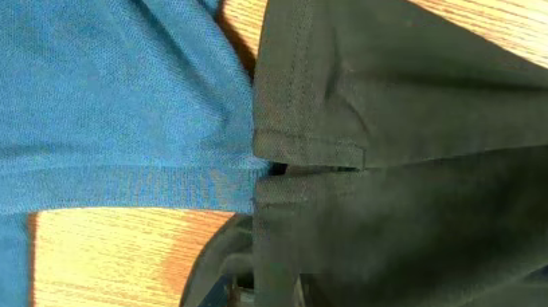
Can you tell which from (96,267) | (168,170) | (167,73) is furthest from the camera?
(96,267)

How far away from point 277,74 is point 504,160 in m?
0.107

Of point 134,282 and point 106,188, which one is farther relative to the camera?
point 134,282

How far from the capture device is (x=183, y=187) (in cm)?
18.2

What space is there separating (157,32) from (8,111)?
74 mm

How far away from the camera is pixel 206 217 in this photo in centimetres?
20.8

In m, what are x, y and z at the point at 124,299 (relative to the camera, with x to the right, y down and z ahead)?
(-0.076, 0.074, 0.222)

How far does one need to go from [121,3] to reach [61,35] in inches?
1.27

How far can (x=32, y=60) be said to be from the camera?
17.0 cm

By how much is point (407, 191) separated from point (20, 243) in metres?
0.180

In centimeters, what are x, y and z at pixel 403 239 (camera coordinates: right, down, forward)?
(5.8, 3.8, 19.7)

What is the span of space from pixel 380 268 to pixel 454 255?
33 millimetres

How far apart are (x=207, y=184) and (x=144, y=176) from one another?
0.029 meters

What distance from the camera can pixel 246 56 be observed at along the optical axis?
0.183 metres

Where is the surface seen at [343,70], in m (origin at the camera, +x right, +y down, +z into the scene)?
(0.028, -0.034, 0.179)

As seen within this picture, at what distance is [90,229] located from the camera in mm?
207

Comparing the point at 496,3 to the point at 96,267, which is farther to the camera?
the point at 96,267

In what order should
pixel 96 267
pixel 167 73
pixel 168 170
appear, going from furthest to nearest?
pixel 96 267
pixel 168 170
pixel 167 73

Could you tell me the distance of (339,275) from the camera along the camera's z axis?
196mm

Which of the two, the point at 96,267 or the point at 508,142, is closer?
the point at 508,142

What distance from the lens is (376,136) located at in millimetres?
183

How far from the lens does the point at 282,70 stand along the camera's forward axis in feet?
0.578

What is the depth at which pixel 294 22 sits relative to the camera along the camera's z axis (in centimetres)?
17.4
